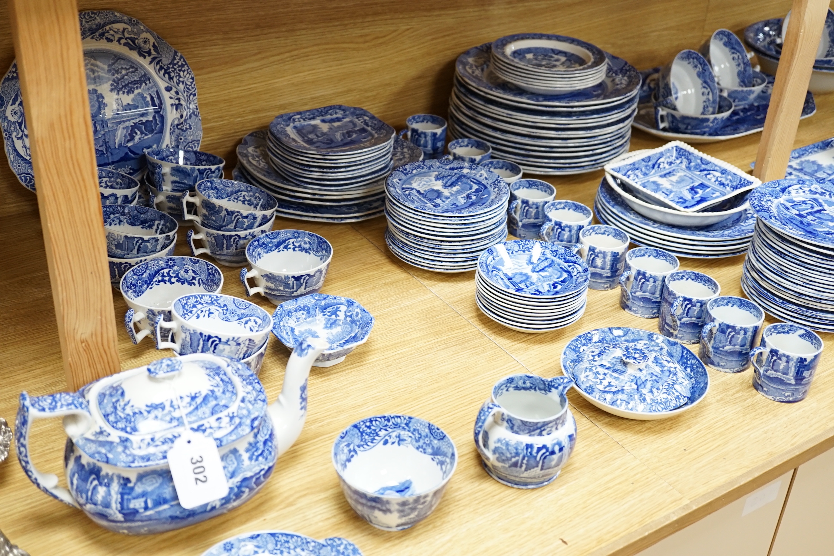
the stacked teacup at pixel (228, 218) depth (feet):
5.0
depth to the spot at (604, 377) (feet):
4.6
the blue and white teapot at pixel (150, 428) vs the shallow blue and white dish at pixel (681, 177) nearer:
blue and white teapot
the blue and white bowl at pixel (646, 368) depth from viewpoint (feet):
4.6
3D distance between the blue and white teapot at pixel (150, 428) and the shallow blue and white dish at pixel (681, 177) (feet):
2.8
